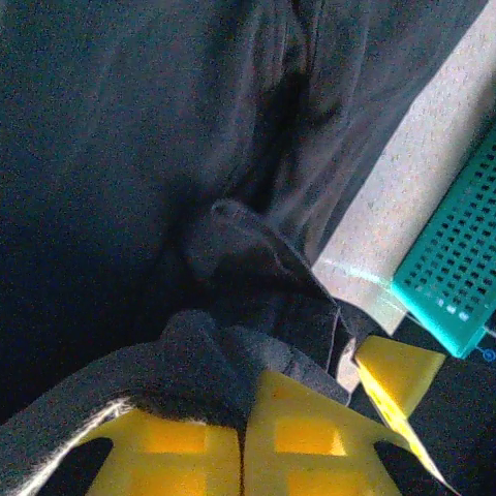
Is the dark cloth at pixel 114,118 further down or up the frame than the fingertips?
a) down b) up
b
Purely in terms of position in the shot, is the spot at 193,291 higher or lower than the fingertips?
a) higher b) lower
a
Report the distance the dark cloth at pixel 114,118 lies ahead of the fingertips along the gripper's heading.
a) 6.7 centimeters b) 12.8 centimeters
a
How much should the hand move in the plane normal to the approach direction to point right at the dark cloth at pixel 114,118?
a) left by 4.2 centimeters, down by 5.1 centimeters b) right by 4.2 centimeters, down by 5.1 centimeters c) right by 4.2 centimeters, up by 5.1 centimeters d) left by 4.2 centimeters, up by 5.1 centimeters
d
